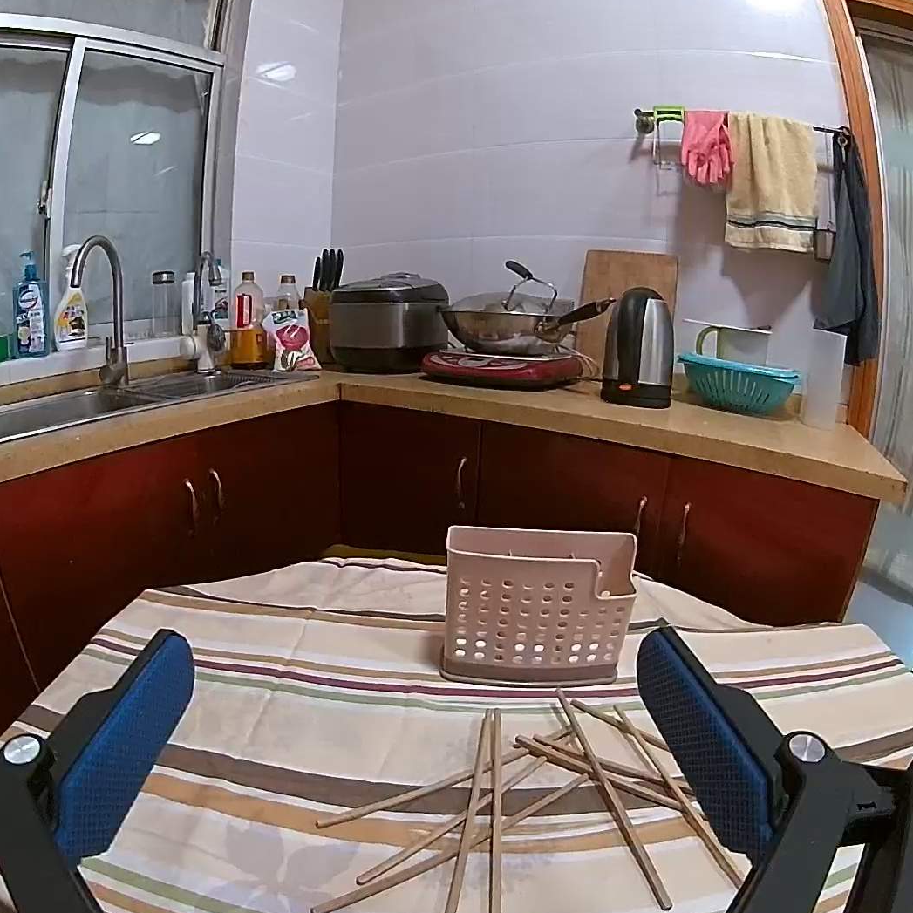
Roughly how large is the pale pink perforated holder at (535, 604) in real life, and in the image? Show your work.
True size ≈ 15.4 cm
Opposite edges: (535, 684), (542, 530)
Size in the image = √((542 − 535)² + (684 − 530)²) = 154 px
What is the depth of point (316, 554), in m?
1.218
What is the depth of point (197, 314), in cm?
136.0
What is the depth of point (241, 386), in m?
1.094
